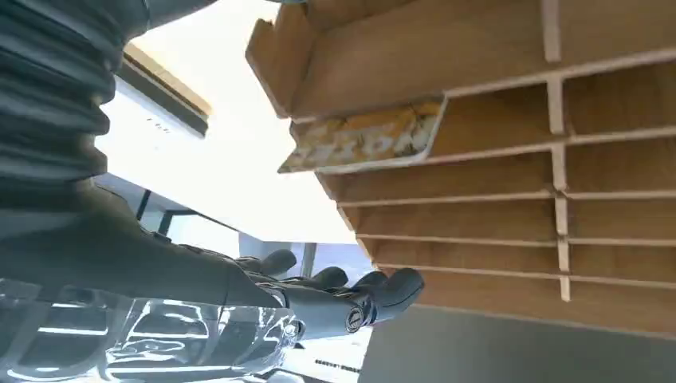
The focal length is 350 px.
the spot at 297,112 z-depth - 6 in
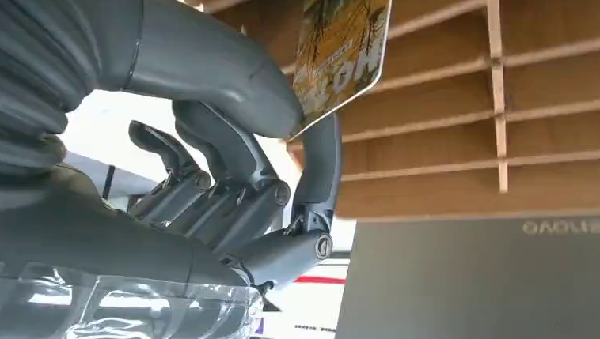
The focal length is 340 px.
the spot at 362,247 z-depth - 13 in
